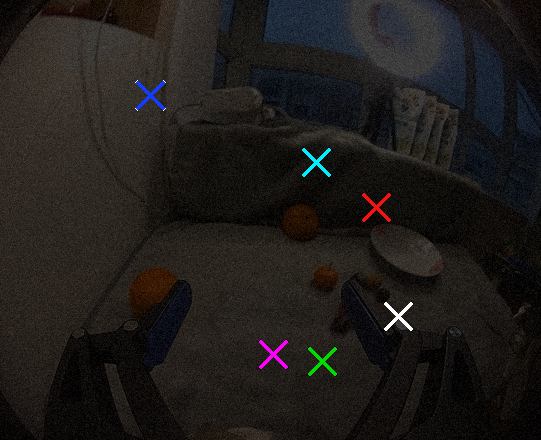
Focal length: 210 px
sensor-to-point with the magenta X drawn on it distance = 19.7 centimetres
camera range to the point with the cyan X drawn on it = 36.4 centimetres
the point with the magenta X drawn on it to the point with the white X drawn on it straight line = 19.0 centimetres
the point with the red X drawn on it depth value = 40.4 centimetres
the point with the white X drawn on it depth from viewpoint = 23.8 centimetres
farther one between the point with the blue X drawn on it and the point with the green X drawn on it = the point with the blue X drawn on it
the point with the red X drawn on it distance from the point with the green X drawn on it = 33.6 centimetres
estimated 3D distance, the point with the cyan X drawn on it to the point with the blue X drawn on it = 34.3 centimetres
